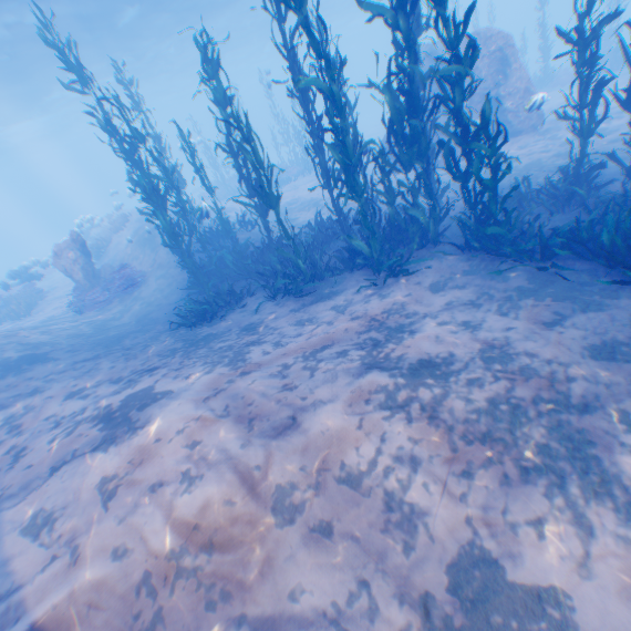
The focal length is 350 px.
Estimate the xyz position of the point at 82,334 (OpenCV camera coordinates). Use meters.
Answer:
(-7.28, 0.63, 11.21)

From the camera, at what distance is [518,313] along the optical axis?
5.94m

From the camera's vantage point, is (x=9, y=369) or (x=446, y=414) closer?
(x=446, y=414)

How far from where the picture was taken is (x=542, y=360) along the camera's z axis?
4.90 metres

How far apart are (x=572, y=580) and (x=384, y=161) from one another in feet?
25.7

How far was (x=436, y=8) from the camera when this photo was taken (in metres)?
6.29

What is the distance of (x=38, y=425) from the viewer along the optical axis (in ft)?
20.2

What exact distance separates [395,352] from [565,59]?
47.0 meters

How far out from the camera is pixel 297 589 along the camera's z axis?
349cm

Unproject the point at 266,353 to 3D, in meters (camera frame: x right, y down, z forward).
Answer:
(-0.92, 0.73, 6.67)

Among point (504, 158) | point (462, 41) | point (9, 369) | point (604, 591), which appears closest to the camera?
point (604, 591)

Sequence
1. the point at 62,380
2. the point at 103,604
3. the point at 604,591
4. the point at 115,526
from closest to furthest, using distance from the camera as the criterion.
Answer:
the point at 604,591 < the point at 103,604 < the point at 115,526 < the point at 62,380

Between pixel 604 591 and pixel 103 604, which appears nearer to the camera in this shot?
pixel 604 591

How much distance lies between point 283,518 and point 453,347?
3.55 m

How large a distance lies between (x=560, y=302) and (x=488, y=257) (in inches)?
89.6

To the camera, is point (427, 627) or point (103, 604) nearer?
point (427, 627)

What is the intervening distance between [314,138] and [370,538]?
8.52 metres

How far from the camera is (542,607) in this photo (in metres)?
3.13

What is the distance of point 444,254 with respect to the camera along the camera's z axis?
836 centimetres

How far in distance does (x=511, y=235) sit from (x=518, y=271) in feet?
5.04

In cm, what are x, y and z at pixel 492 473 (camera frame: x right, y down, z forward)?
(199, 178, 389)

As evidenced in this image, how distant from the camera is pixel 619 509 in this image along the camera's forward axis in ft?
11.3

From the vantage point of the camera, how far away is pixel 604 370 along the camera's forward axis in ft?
14.9
